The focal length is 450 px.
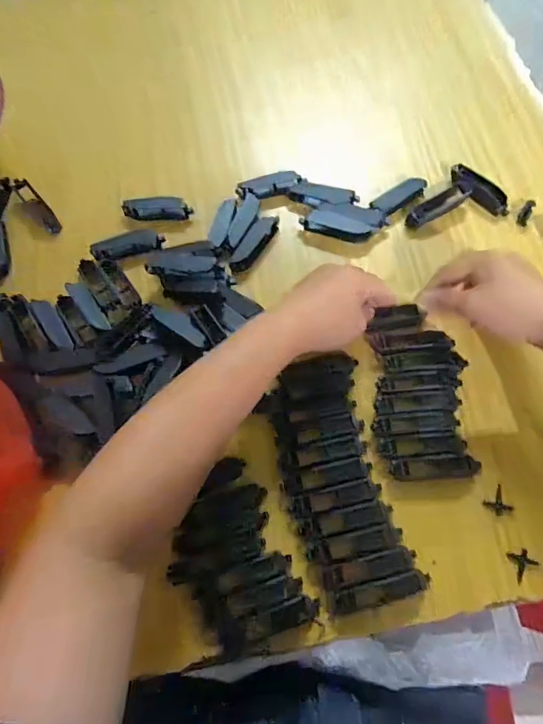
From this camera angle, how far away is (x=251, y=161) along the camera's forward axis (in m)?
0.531

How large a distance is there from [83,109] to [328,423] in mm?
518

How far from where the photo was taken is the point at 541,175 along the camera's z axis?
19.49 inches

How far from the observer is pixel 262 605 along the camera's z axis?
0.335 metres

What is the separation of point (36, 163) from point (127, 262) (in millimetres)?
190

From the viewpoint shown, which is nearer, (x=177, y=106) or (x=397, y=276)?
(x=397, y=276)

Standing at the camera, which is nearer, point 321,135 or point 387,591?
point 387,591

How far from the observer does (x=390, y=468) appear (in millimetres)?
373

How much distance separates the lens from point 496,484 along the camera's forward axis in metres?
0.366

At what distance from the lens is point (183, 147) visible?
539 mm

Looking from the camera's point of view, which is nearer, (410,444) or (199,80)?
(410,444)

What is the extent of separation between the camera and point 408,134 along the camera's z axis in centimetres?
52.7

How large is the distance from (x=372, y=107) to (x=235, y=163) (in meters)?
0.184

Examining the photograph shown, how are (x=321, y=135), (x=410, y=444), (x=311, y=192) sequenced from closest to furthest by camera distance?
(x=410, y=444) → (x=311, y=192) → (x=321, y=135)

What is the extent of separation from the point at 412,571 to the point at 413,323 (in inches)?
8.42

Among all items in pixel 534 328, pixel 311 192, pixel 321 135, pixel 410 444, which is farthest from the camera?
pixel 321 135

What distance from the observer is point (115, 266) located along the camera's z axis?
45.8 cm

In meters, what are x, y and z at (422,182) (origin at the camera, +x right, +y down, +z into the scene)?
(0.159, -0.190, 0.476)

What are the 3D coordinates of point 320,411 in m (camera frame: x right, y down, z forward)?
(0.043, 0.044, 0.393)

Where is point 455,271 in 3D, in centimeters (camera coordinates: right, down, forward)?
(15.0, -7.4, 36.7)

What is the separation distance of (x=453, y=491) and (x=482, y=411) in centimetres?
7.4

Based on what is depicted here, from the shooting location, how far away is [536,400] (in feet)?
1.271

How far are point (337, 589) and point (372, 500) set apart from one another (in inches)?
2.85
